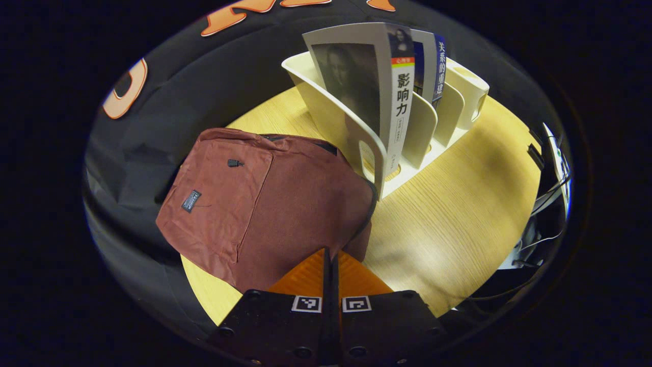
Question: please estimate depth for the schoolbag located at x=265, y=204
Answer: It's 22.8 cm away.

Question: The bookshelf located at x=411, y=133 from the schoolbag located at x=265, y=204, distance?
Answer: I'd say 24.1 cm.

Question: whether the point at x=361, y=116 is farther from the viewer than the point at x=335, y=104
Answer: Yes

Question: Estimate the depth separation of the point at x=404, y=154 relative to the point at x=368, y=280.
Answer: 15.6 cm, approximately.

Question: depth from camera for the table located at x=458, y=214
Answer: 18.2 cm or so.

